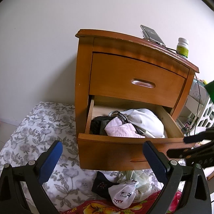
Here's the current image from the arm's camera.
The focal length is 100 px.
far object the surface at (x=101, y=110) vs the top drawer at (x=137, y=79) ... the surface at (x=101, y=110)
camera depth of the black-and-white lettered waistband at (x=120, y=115) ... 0.343 metres
camera range to the pale pink garment at (x=122, y=130) ... 0.297 metres
the surface at (x=64, y=104) camera depth ... 0.760 metres
the white garment at (x=145, y=120) distance to camera ... 0.312 metres
larger camera distance the surface at (x=147, y=180) or the surface at (x=44, y=135) ... the surface at (x=44, y=135)
further back: the surface at (x=176, y=60) or the surface at (x=68, y=97) ... the surface at (x=68, y=97)
the surface at (x=135, y=188) depth from viewpoint ... 0.274 metres
